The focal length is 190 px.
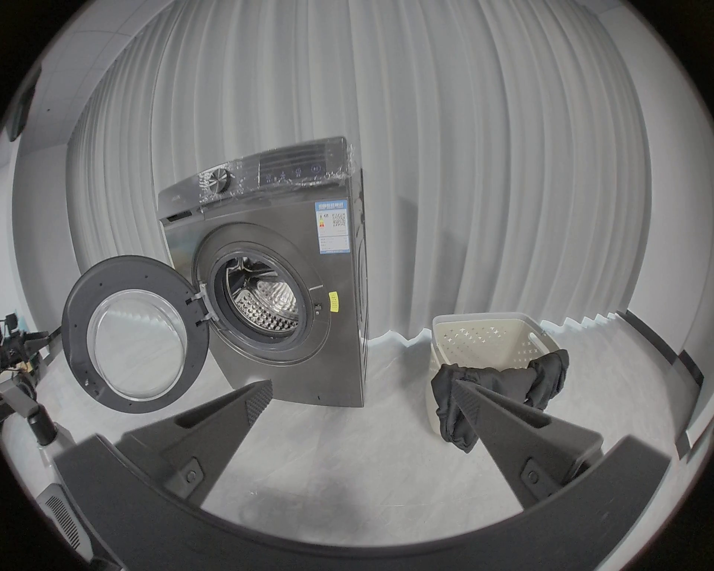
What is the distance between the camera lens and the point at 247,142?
2.358 ft

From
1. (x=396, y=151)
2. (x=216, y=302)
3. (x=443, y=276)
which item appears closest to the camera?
(x=216, y=302)

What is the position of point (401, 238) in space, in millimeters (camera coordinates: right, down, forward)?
(201, -211, 852)

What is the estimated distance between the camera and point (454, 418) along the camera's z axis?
1.296 ft

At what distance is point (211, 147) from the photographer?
0.708 meters

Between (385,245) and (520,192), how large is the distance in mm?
691

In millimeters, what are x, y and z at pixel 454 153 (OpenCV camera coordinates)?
(403, -544, 653)

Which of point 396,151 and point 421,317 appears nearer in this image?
point 396,151

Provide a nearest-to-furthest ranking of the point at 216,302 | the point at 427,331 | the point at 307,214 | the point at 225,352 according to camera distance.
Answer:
the point at 307,214, the point at 216,302, the point at 225,352, the point at 427,331

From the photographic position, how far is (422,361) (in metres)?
0.889

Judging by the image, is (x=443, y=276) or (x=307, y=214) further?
(x=443, y=276)

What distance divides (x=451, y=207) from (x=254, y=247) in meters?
0.773

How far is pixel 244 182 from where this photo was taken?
0.364m

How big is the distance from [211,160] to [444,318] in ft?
4.202

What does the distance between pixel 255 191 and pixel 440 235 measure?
77.0 centimetres

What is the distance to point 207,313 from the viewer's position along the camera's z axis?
1.709 feet

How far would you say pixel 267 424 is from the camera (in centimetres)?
60.9

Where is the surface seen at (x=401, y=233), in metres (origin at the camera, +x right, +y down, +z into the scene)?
(0.199, -0.233, 0.844)

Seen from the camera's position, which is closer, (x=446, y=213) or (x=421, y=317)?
(x=446, y=213)

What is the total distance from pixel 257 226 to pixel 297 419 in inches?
27.34

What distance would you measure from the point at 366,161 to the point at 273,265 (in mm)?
545

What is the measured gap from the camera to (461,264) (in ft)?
2.681

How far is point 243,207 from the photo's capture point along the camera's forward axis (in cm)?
39.0
